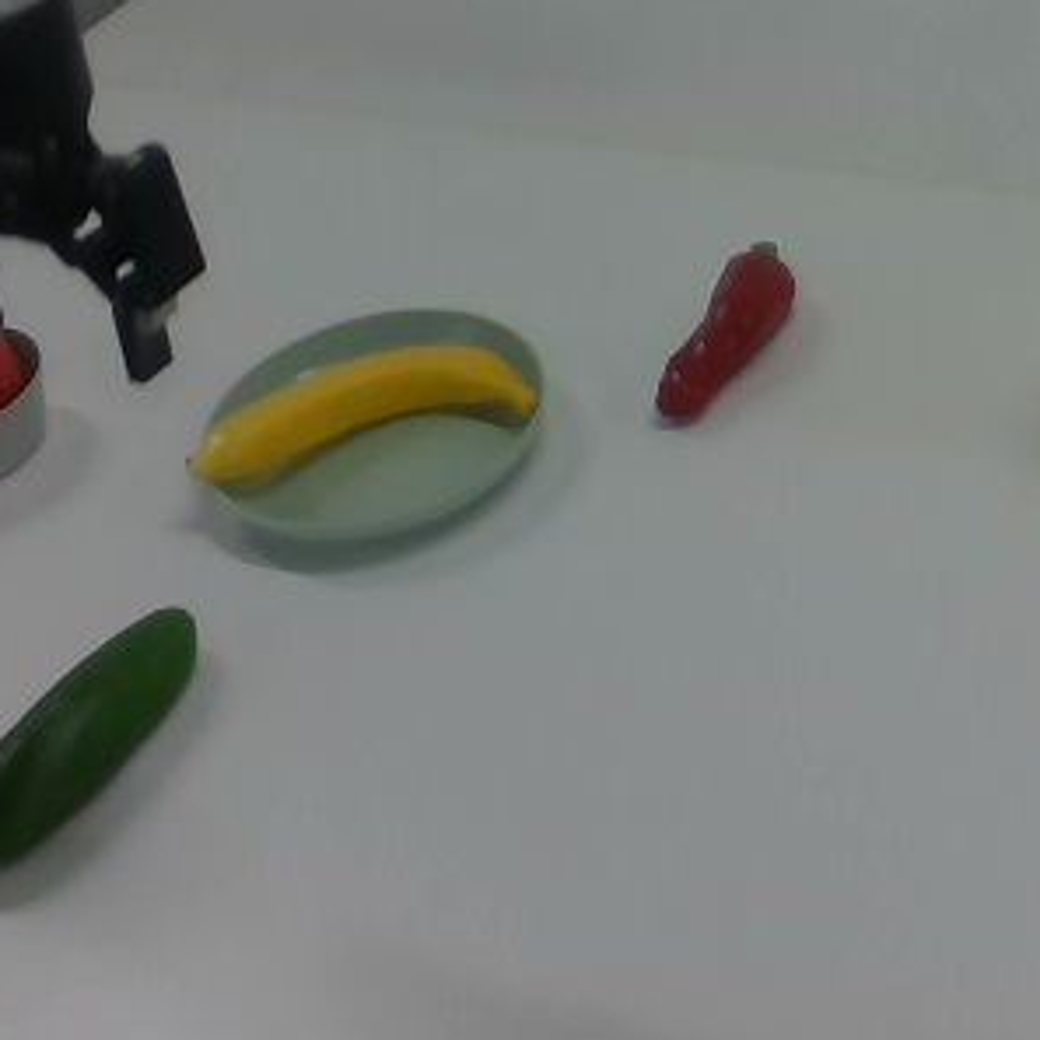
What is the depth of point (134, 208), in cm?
82.6
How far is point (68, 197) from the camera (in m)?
0.840
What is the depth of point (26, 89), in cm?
81.2
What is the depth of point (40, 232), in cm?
84.8
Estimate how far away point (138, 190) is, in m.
0.827
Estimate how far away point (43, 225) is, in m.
0.845
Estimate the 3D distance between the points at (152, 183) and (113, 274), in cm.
4.4
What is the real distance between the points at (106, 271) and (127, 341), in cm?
3.4
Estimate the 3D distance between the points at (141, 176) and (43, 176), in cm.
4.3
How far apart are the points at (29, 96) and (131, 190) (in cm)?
5.2
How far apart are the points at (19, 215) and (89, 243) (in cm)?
2.9
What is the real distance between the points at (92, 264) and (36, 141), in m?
0.054
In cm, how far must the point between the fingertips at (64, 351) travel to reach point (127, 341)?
5.4
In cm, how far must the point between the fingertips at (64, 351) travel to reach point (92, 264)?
7.3
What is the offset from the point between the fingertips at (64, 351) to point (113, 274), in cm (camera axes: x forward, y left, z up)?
-5.6, -3.6, 3.3
